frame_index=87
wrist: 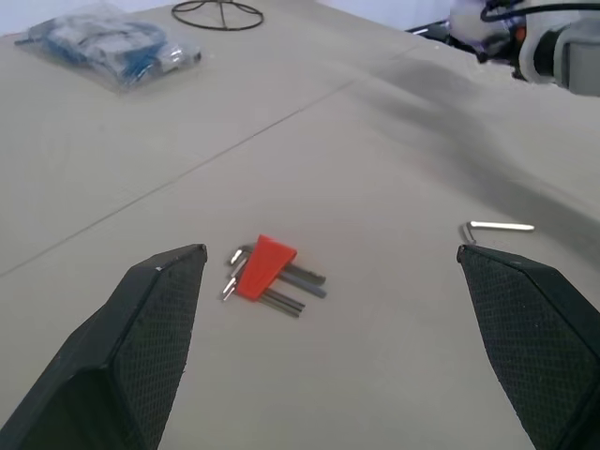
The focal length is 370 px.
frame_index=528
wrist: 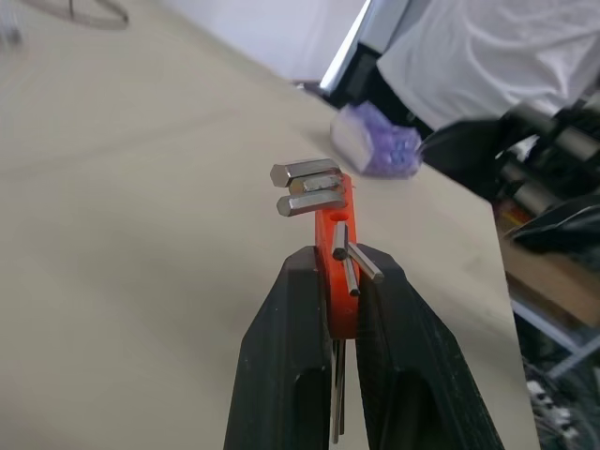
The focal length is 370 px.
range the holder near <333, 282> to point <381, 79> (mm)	955
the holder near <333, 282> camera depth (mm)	79
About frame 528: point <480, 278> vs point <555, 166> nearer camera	point <555, 166>
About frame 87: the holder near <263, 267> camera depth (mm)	250
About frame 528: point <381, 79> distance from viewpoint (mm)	931
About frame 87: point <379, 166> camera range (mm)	360
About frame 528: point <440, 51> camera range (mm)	841
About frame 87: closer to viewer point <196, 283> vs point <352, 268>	point <196, 283>
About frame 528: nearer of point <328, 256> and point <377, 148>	point <328, 256>
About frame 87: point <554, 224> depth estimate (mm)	326
